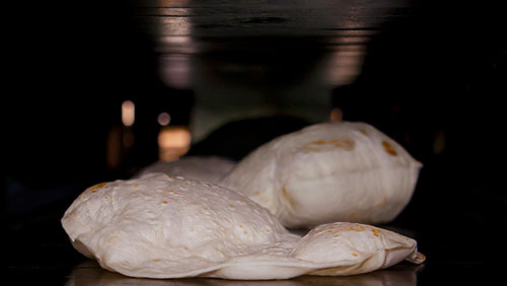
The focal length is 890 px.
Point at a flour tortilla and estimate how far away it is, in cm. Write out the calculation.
Pixel: (214, 234)
Endpoints: (62, 219), (421, 259)
Size in the image = √((421 - 62)² + (259 - 219)²) = 361 px
True size ≈ 19.5 cm
Distance from the camera = focal length × true size / size in the image = 890 × 19.5 / 361 = 48.1 cm
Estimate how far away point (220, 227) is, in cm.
49.3
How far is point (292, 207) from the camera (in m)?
0.572
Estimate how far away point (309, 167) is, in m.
0.563
